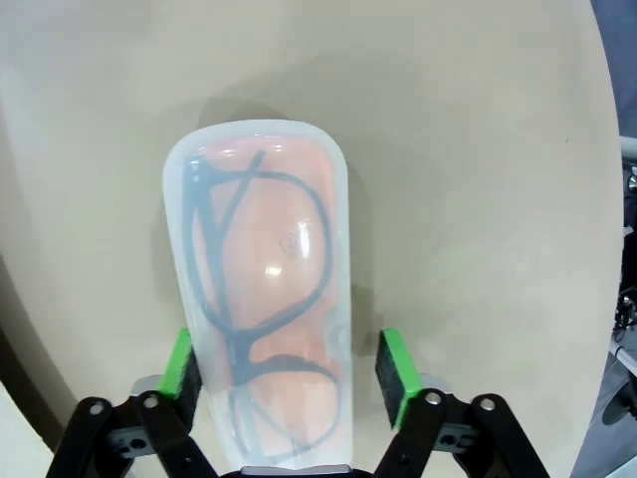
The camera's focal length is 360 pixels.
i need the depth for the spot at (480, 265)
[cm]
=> Roughly 15.1 centimeters from the viewpoint.
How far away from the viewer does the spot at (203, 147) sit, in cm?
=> 11.0 centimeters from the camera.
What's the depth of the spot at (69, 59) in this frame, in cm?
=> Its depth is about 11.4 centimeters.
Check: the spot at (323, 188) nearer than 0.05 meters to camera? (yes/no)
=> no
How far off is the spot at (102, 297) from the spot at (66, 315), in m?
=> I'd say 0.030 meters.
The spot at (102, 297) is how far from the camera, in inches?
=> 5.9 inches or so.
